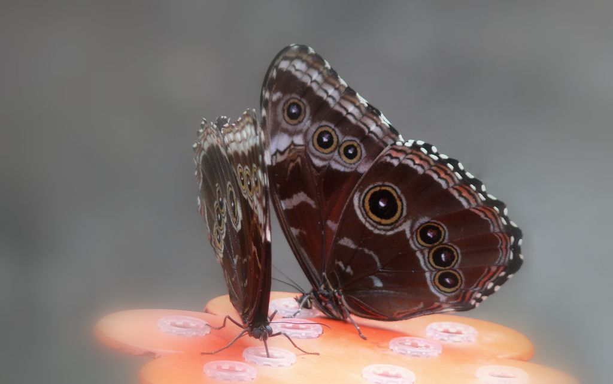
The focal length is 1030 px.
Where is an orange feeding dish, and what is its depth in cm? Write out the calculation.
Location: (330, 339)
Opposite edges: (99, 336), (573, 380)
Apparent size = √((573 − 99)² + (380 − 336)²) = 476 px
Actual size ≈ 16.0 cm
Depth = focal length × actual size / apparent size = 1030 × 16.0 / 476 = 34.6 cm
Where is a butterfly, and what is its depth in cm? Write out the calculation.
Location: (376, 204)
Opposite edges: (263, 86), (476, 305)
Apparent size = √((476 − 263)² + (305 − 86)²) = 305 px
Actual size ≈ 11.0 cm
Depth = focal length × actual size / apparent size = 1030 × 11.0 / 305 = 37.1 cm
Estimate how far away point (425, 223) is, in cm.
36.4
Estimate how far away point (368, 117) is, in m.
0.37
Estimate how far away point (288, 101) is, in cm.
37.1
